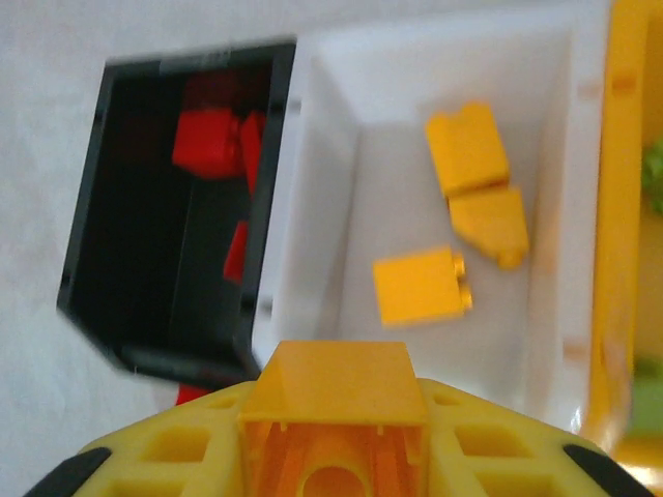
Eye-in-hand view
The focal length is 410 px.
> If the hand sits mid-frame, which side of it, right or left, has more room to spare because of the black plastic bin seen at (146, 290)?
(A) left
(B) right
B
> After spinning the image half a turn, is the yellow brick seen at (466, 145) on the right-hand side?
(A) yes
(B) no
B
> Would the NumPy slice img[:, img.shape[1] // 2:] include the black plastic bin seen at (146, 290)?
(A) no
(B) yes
A
